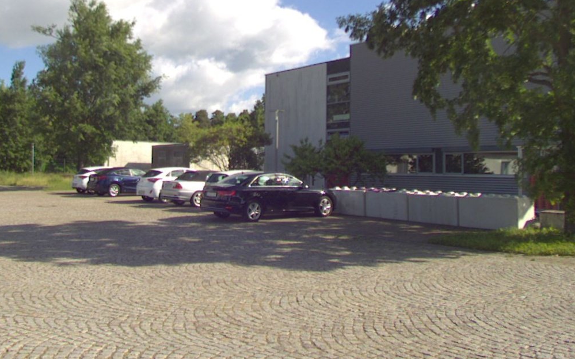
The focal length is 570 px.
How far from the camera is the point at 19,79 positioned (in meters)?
62.9

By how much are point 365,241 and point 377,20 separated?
4750 mm

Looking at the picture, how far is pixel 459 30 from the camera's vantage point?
12465 mm

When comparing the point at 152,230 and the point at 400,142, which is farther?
the point at 400,142

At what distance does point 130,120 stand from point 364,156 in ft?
49.7

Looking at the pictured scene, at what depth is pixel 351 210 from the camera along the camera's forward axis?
1932cm

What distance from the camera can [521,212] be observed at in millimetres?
15181

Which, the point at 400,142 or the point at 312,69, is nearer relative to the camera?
the point at 400,142

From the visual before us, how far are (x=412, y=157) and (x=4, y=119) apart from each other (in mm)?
50134

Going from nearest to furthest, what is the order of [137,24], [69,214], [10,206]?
[69,214] → [10,206] → [137,24]

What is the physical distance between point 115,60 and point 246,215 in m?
20.1

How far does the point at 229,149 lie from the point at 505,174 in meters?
13.8

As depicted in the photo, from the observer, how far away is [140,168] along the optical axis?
214 feet

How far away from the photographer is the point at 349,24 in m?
14.5

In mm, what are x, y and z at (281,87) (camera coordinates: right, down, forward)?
(-458, -6113, 39169)

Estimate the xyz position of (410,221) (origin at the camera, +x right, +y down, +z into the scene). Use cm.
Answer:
(350, 117, 1763)

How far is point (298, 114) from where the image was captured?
37877 millimetres

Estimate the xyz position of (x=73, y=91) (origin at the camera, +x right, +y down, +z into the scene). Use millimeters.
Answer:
(-13275, -5305, 34048)

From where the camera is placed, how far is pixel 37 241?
42.0ft

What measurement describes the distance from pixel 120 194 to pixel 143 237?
14.5m

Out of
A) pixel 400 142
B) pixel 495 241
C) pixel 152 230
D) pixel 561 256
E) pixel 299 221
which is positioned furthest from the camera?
pixel 400 142

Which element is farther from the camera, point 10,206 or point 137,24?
point 137,24

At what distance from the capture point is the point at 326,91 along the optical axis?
1417 inches
